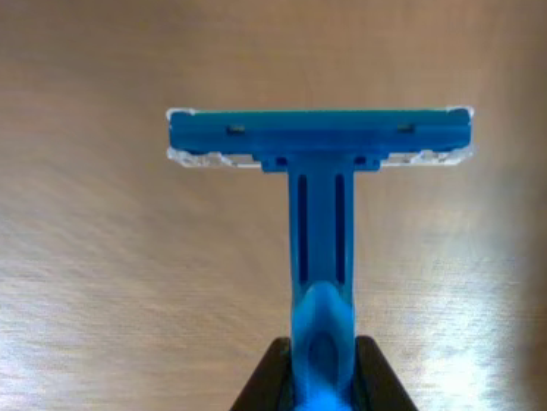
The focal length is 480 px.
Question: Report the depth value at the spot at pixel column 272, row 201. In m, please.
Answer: The depth is 0.169m.

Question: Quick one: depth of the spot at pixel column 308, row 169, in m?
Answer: Roughly 0.071m from the viewpoint.

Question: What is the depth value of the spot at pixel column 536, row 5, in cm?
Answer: About 14.3cm from the camera.

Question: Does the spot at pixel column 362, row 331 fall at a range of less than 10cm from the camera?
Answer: no

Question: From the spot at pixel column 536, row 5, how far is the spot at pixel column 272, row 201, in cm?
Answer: Somewhere around 10.9cm.

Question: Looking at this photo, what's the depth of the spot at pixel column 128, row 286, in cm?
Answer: It's 18.1cm away.

